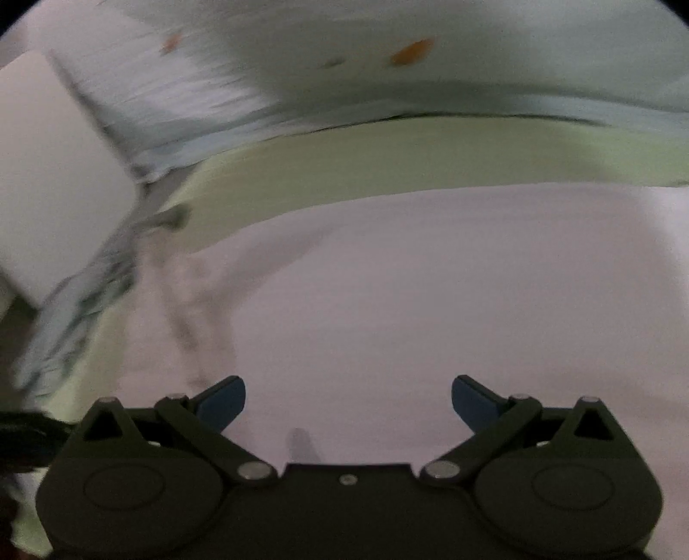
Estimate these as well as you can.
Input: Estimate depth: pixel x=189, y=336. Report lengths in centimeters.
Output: around 26.2 centimeters
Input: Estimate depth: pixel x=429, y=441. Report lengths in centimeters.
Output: around 15.8 centimeters
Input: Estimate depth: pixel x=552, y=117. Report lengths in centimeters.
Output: around 31.7 centimeters
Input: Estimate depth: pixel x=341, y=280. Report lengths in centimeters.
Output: around 24.4 centimeters
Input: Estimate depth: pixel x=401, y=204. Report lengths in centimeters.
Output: around 28.2 centimeters
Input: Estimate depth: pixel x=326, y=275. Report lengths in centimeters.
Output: around 25.3 centimeters
